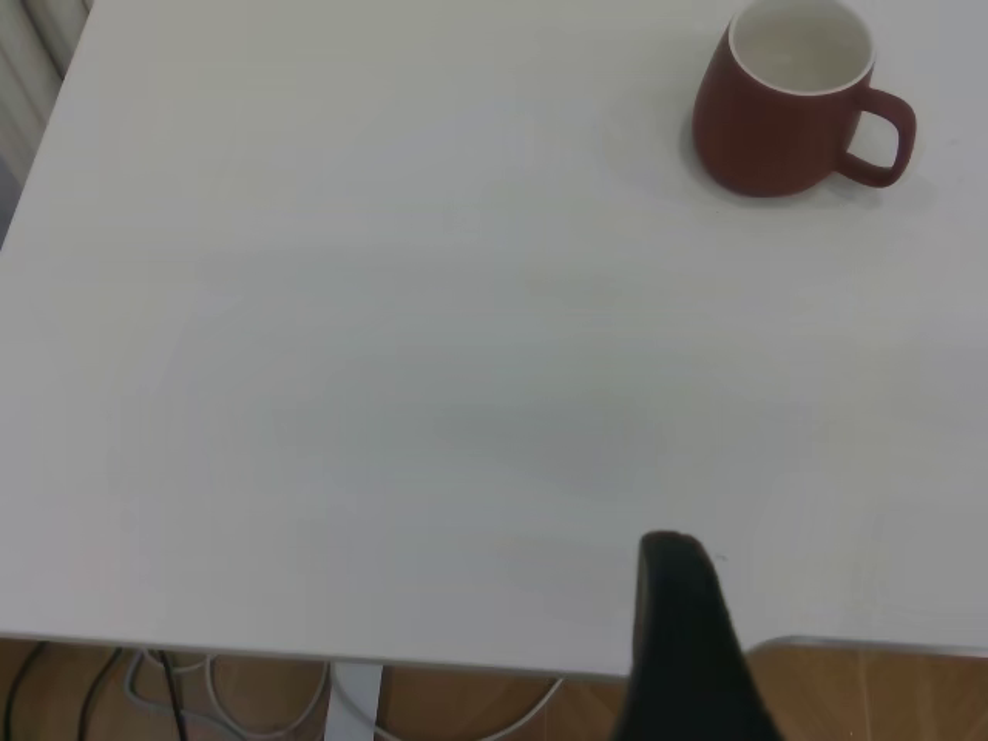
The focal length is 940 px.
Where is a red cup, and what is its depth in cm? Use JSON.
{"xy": [783, 96], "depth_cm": 50.3}
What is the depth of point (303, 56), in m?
0.635
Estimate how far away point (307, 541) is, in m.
0.486
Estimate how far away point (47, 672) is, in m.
1.251
